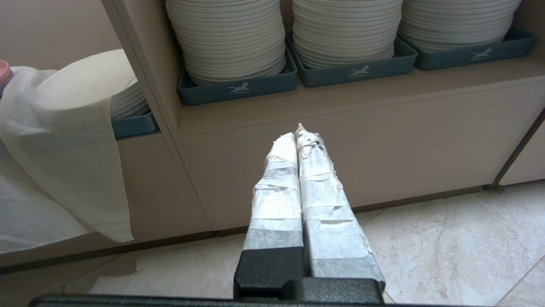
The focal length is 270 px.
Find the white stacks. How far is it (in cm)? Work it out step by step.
Pixel: (229, 38)
Endpoints: (179, 42), (284, 42)
Span in the image = 284 - 179 = 105 px
Real span: about 22.3 cm
Distance = focal length * real span / span in the image = 270 * 22.3 / 105 = 57.3 cm
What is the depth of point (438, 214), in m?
0.80
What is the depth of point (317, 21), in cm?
55.6
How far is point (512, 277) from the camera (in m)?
0.66
